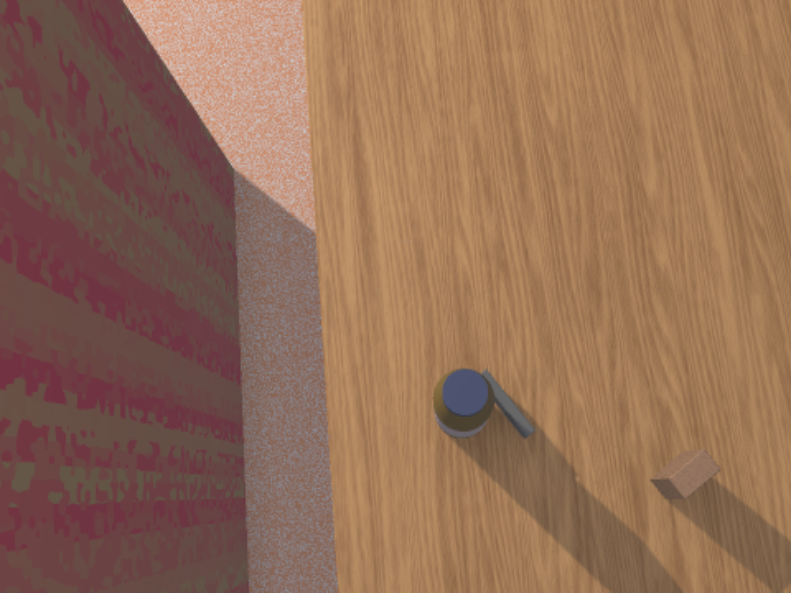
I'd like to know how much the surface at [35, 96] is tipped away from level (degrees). approximately 90 degrees
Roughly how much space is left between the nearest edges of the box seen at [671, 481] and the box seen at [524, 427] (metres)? approximately 0.10 meters
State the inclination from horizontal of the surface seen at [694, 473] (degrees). approximately 1 degree
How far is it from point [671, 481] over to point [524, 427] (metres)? approximately 0.11 meters
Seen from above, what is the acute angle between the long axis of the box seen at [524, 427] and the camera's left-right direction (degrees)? approximately 53 degrees
